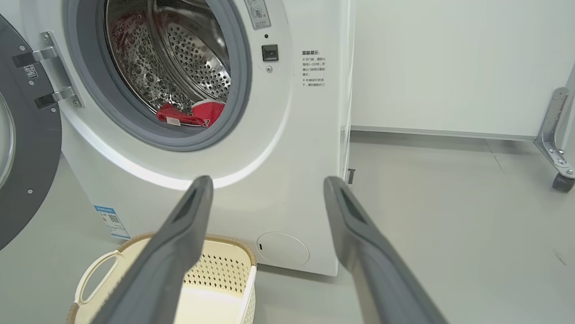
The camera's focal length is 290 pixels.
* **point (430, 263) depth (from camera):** 60 cm
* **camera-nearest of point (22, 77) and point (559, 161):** Point (22, 77)
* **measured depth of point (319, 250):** 53 cm
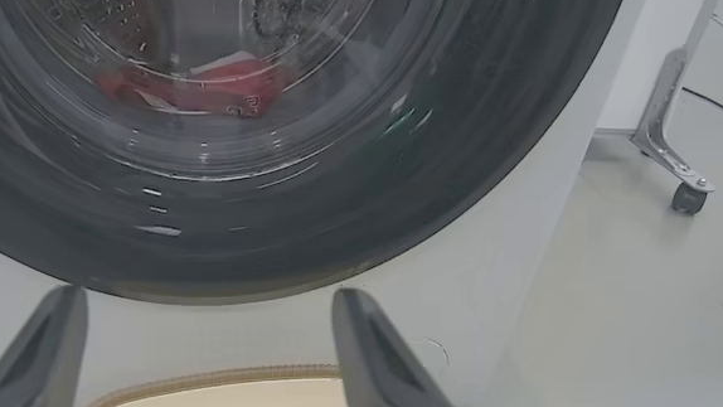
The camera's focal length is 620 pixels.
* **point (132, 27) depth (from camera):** 41 cm
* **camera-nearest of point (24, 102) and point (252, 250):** Point (24, 102)
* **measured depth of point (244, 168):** 44 cm
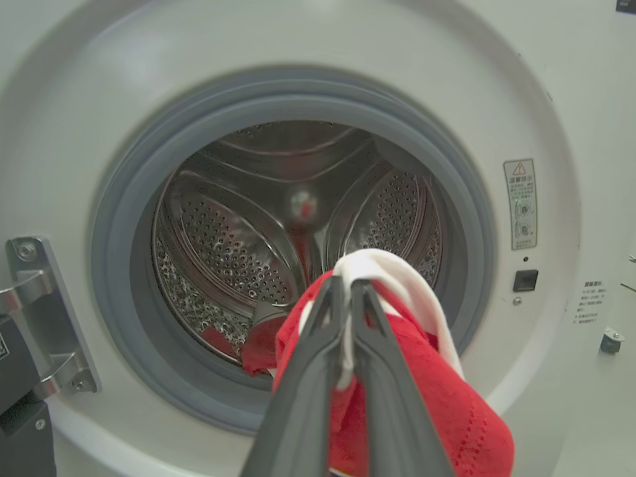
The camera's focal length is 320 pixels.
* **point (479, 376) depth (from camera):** 29 cm
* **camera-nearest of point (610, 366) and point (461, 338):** Point (461, 338)
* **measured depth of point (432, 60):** 20 cm
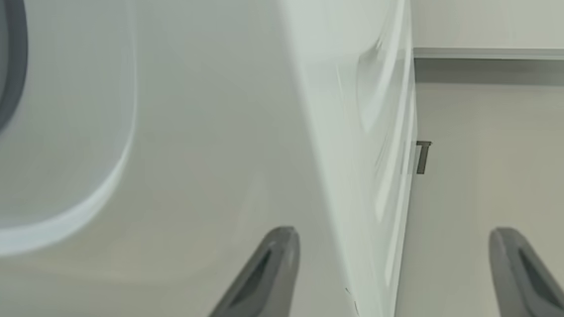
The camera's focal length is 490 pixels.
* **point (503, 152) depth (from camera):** 68 cm
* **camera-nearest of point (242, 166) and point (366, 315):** Point (242, 166)
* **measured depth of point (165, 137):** 27 cm
